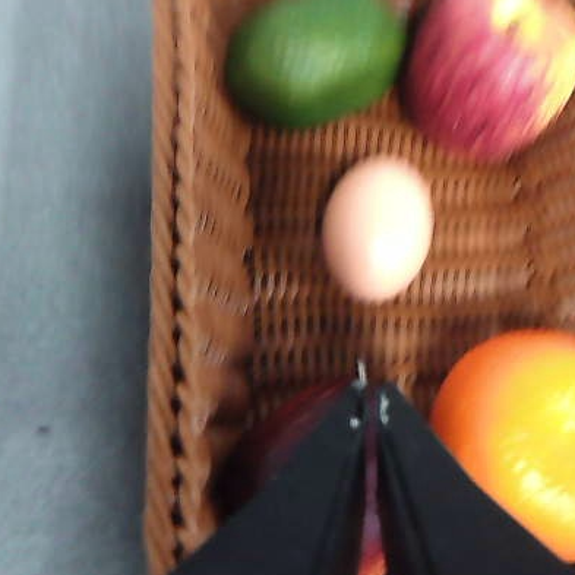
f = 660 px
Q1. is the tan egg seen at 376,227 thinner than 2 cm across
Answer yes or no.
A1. no

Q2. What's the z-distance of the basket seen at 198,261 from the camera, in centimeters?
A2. Depth: 21.3 cm.

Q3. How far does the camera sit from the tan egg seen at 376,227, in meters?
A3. Maybe 0.248 m.

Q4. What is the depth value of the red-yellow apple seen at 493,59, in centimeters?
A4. Roughly 25.4 cm.

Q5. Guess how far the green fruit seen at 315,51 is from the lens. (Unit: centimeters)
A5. Close to 25.1 cm.

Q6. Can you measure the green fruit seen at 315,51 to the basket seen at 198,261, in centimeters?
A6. Around 9.3 cm, point to point.

